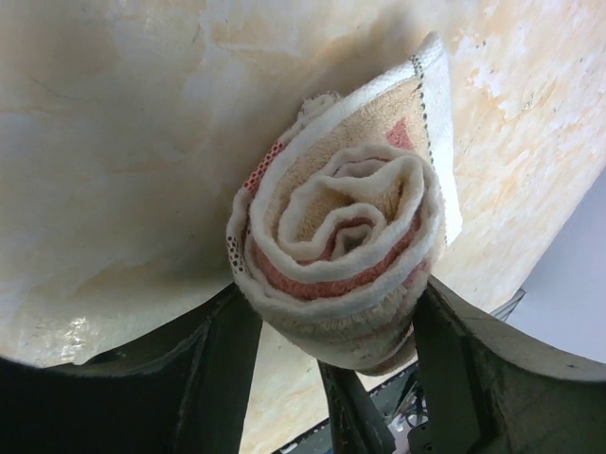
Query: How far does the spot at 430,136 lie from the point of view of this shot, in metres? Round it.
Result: The spot at 430,136 appears at a camera distance of 0.15 metres.
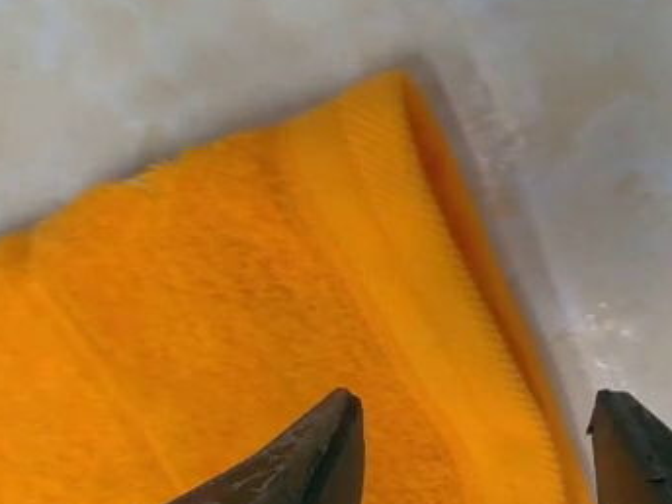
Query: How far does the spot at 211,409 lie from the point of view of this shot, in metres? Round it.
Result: The spot at 211,409 appears at a camera distance of 0.22 metres.
